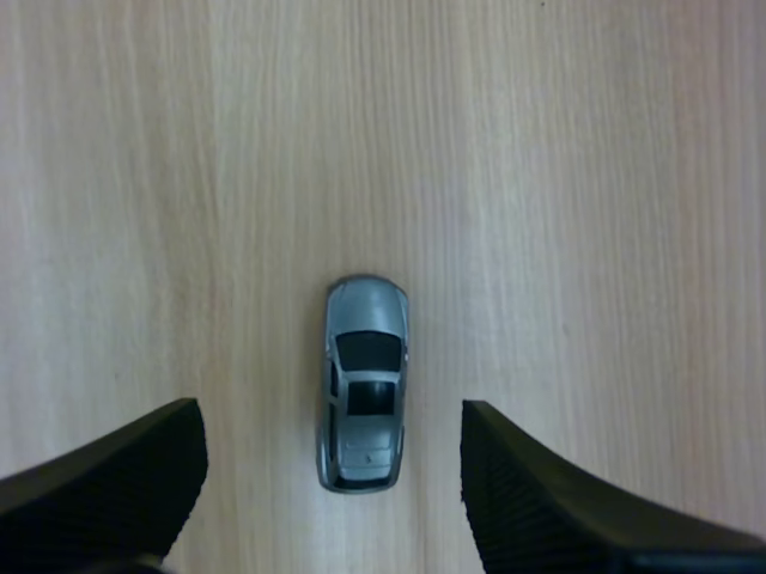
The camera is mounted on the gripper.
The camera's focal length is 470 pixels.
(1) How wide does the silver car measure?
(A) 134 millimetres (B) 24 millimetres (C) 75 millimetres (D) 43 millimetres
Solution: B
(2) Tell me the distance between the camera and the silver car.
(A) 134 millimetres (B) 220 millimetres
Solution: A
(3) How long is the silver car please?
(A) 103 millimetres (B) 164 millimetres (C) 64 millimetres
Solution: C
